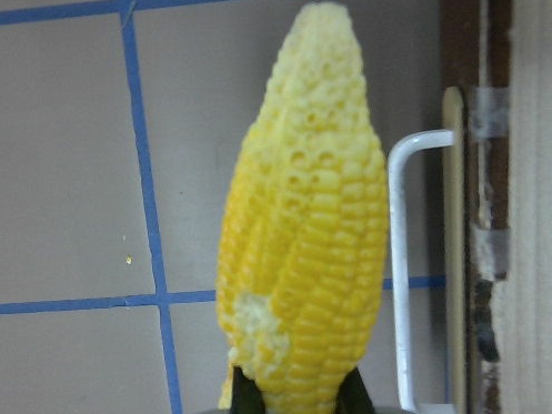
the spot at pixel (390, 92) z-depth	394 millimeters
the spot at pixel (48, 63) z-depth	386 millimeters
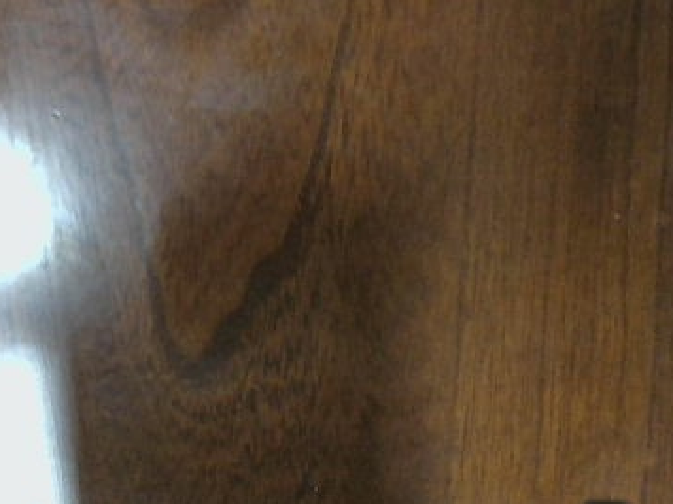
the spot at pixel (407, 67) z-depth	196 millimeters
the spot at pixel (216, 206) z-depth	202 millimeters
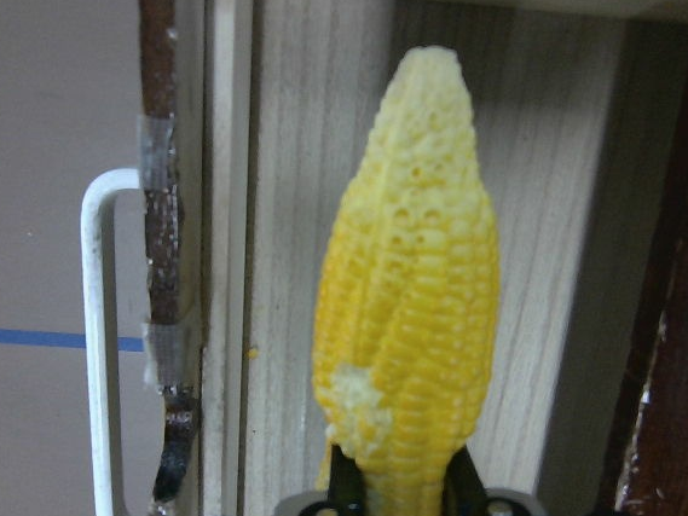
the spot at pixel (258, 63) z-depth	209 millimeters
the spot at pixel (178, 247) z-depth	161 millimeters
